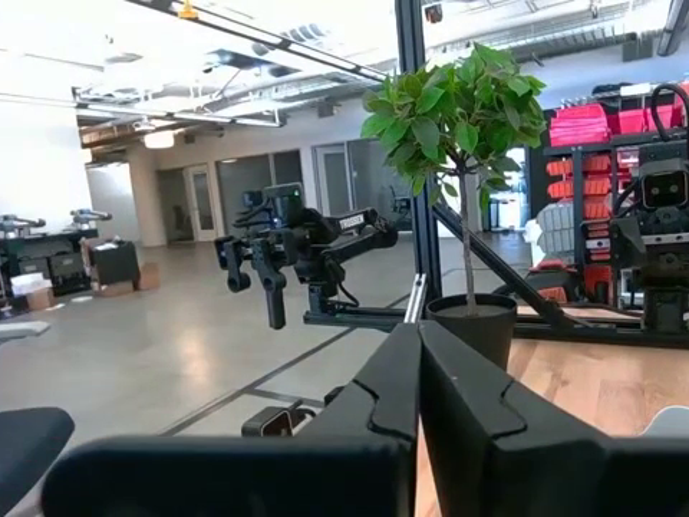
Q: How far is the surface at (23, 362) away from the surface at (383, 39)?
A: That's roughly 14.9ft.
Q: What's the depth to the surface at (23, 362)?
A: I'd say 12.6ft.
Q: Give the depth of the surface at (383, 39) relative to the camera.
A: 16.3ft, roughly.
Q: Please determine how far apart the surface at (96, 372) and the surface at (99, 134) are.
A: Roughly 12.9ft.
